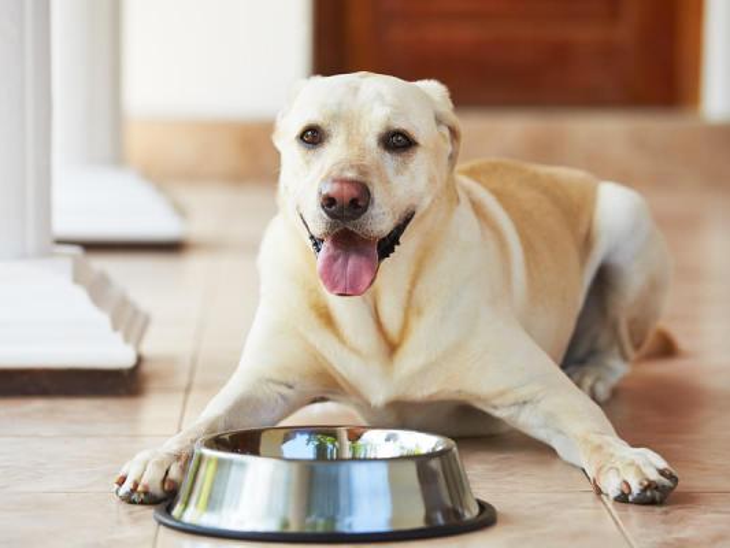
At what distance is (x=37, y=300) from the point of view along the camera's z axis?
4.38 m

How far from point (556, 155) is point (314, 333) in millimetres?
7903

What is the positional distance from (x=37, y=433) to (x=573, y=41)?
8.75 meters

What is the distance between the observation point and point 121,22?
8093 mm

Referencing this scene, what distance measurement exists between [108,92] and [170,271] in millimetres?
1103

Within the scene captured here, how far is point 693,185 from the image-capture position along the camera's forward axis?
457 inches

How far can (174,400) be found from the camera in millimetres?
4316

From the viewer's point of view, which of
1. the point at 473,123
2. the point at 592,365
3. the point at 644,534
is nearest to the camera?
the point at 644,534

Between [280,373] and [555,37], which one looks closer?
[280,373]

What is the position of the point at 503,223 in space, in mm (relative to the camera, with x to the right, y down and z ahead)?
(255, -92, 4071)

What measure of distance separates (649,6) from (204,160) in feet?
8.68

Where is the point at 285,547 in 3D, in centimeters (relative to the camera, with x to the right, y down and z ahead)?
(-10, 35, 285)

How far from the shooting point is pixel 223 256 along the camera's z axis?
7.72 metres

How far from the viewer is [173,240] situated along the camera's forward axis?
802 cm

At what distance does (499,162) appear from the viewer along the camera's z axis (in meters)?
4.67

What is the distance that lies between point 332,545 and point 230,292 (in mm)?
3679

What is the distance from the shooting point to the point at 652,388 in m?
4.62

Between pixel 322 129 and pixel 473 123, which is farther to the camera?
pixel 473 123

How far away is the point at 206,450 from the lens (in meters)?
2.97

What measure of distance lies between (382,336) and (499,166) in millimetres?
1095

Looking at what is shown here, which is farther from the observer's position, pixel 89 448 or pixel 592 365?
pixel 592 365

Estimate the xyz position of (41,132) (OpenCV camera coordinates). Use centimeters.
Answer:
(-64, -28, 438)

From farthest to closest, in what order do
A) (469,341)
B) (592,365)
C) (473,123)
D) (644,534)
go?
(473,123) → (592,365) → (469,341) → (644,534)
